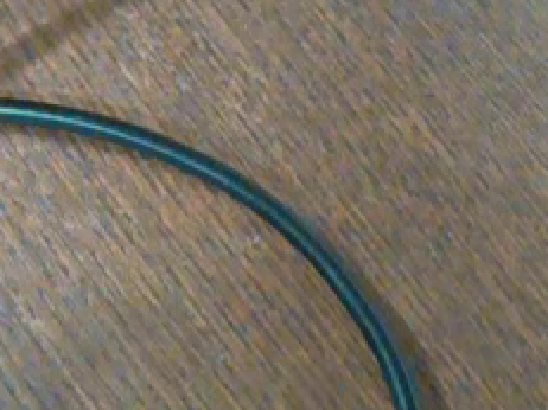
How far does the camera sit from point (283, 378)? [cm] Number only. 10.8
How distant is point (278, 186) from point (359, 375)? [cm] Number only. 3.2
Estimate the distance that separates point (283, 378) and point (58, 107). [cm] Number only. 5.3
Less than 20 cm from the camera: is that where point (501, 112) is? Reply YES or NO. YES
Depth reading at point (359, 375)? [cm] Number only. 11.0
